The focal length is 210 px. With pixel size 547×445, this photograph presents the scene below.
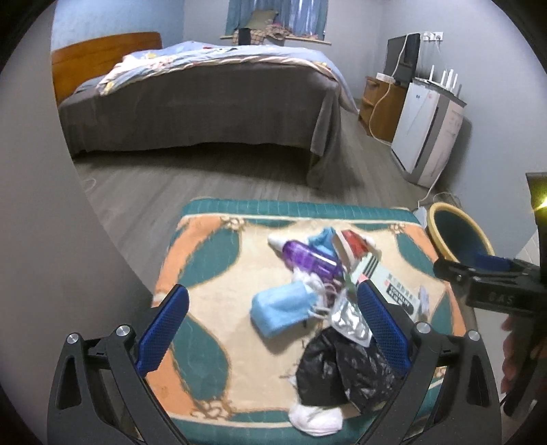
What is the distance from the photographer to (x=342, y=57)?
2.21 meters

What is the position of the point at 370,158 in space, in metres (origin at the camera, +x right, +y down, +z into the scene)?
(0.603, -0.425, 1.179)

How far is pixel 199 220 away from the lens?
0.37 m

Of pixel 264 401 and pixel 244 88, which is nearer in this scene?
pixel 264 401

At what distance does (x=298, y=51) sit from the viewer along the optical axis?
0.66 meters

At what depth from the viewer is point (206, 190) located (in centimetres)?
81.1

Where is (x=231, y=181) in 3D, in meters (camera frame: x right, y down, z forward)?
(-0.178, -0.187, 0.860)

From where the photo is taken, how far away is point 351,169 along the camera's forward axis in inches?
41.00

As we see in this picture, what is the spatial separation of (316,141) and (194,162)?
1.938 ft

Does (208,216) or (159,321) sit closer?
(159,321)

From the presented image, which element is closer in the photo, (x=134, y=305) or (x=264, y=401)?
(x=264, y=401)

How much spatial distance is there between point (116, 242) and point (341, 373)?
2.497 feet

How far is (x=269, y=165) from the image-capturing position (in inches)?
38.22

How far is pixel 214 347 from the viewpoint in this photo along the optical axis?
8.85 inches

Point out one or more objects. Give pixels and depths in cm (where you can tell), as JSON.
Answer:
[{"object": "white tissue wad", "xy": [314, 416]}, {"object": "wooden cabinet", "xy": [379, 102], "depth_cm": 127.8}, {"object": "mask", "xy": [280, 308], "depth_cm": 23.6}]

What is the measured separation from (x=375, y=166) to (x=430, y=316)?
1049 mm

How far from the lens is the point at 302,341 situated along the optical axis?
0.797 feet

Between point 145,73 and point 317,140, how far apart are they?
893 mm
